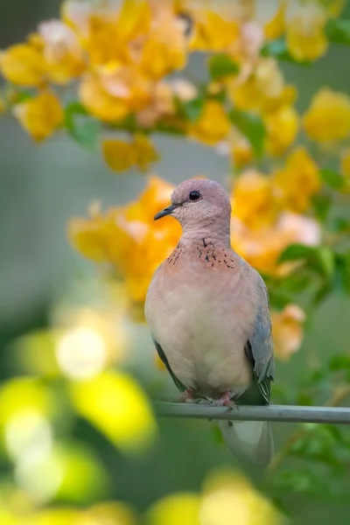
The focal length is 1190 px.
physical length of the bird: 235 millimetres
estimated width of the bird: 96 millimetres
